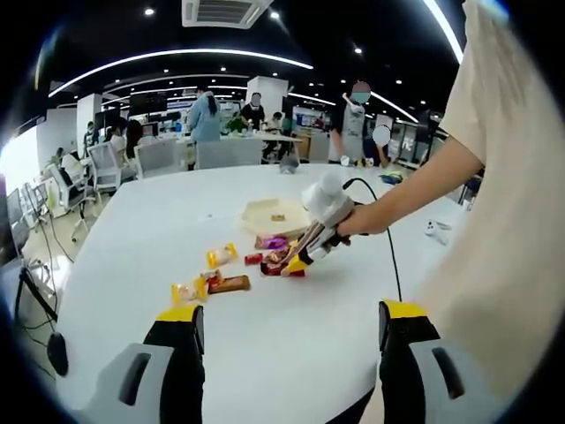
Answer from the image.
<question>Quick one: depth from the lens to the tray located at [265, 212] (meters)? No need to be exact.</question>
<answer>0.61 meters from the camera.</answer>
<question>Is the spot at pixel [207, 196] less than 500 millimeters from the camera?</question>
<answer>No</answer>
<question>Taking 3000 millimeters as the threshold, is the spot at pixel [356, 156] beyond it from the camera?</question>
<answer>No</answer>
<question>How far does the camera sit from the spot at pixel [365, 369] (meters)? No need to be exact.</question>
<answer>I'd say 0.20 meters.</answer>
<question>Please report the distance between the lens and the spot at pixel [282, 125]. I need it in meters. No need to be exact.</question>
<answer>3.74 meters.</answer>
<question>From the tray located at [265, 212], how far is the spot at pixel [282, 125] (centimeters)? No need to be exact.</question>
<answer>Best guess: 371 centimeters.</answer>
